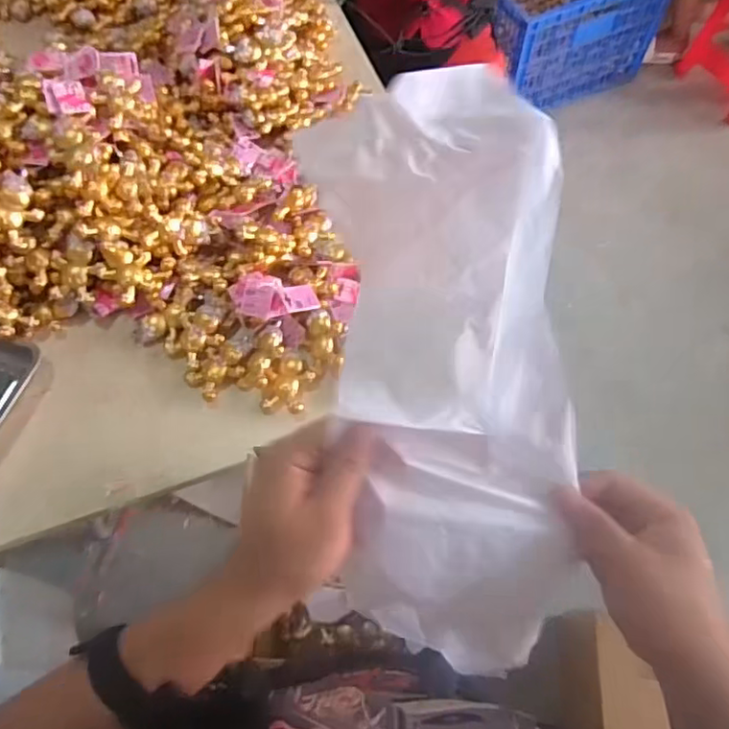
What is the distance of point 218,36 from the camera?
1123 mm

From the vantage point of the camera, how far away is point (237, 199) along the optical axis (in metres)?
1.045

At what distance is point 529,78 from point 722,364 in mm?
1134

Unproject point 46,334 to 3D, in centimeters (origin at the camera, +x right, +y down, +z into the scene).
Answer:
(-50.8, -4.8, 95.4)

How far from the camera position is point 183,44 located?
1131 mm

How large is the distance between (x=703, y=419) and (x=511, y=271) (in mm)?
1842

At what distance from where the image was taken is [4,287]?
930 mm

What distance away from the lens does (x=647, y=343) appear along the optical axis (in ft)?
6.565

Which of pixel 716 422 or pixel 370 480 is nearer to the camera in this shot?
pixel 370 480

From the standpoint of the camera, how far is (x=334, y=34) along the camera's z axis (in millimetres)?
1286

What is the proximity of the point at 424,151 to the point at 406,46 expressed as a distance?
1.256 meters

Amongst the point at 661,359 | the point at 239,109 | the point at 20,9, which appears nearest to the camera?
the point at 239,109

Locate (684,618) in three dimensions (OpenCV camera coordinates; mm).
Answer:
(192, 152, 359)

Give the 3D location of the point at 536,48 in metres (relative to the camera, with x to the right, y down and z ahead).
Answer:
(0.547, -1.004, 1.898)

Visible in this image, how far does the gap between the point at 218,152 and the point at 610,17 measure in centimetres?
159.5

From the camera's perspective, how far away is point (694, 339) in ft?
6.483

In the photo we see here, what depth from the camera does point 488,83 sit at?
1.482 ft

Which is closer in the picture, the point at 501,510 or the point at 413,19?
the point at 501,510

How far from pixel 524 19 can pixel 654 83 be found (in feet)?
2.434

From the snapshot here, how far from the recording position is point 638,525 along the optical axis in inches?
15.26

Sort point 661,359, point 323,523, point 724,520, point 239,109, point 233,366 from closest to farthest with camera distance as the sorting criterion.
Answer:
point 323,523, point 233,366, point 239,109, point 724,520, point 661,359

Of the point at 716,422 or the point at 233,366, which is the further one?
the point at 716,422

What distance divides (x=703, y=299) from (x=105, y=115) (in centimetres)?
185.3
